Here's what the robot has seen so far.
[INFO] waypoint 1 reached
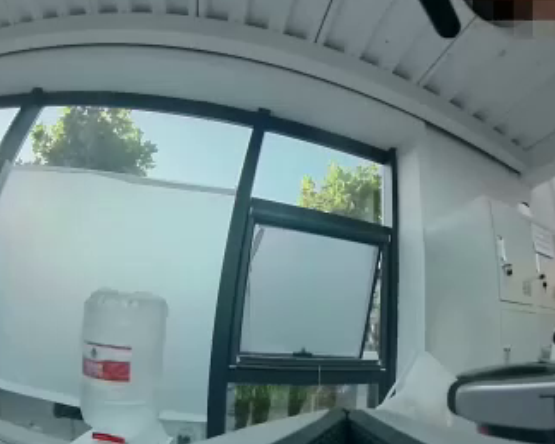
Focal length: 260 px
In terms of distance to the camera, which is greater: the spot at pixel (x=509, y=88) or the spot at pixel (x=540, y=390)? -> The spot at pixel (x=509, y=88).
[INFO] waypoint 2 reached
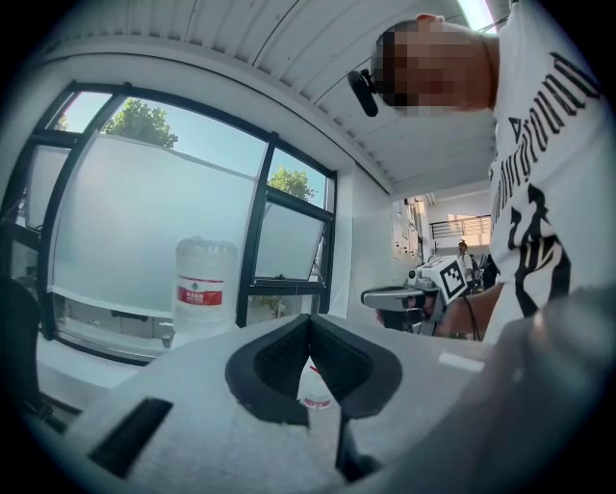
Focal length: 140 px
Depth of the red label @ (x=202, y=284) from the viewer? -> About 0.47 metres.
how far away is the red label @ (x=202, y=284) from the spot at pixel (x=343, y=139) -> About 1.82 metres.
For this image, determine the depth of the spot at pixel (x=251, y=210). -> About 1.11 metres.
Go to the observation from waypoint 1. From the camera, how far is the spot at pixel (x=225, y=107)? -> About 1.74 metres.
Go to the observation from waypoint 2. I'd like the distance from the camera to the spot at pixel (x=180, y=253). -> About 0.47 metres.
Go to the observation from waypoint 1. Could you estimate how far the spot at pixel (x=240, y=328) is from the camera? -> About 1.20 metres.
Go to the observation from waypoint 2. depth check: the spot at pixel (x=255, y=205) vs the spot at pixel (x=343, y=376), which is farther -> The spot at pixel (x=255, y=205).
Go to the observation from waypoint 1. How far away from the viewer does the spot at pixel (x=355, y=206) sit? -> About 1.66 metres.
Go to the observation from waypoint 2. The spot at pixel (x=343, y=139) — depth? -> About 1.41 metres.
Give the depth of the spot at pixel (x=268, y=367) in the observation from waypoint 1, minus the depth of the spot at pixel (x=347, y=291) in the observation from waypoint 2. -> -0.25 metres.
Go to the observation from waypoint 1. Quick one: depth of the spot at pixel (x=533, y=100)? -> About 1.26 metres.
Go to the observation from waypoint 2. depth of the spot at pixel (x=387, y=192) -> About 2.34 metres.
